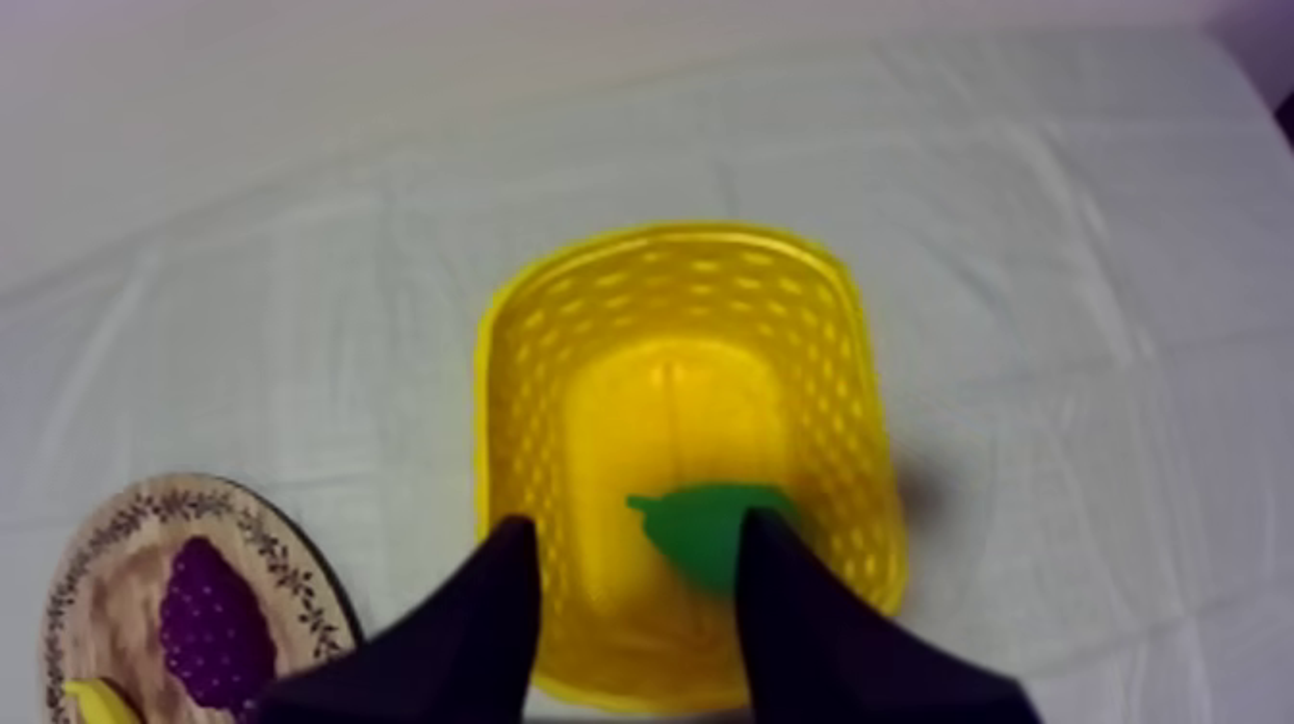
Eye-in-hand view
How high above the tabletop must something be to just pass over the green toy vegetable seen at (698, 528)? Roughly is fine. about 3 centimetres
